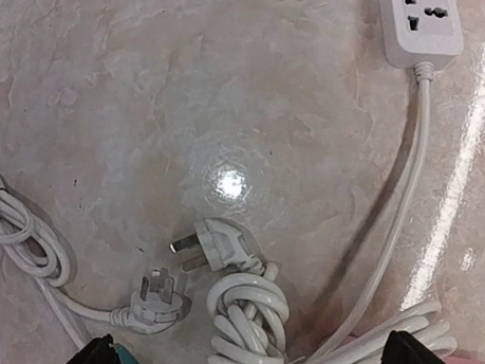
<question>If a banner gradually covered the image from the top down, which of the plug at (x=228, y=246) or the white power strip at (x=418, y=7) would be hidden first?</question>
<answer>The white power strip</answer>
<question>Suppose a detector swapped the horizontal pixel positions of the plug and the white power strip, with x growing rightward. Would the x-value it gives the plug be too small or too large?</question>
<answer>Too large</answer>
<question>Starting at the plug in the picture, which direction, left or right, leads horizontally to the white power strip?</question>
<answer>Right</answer>
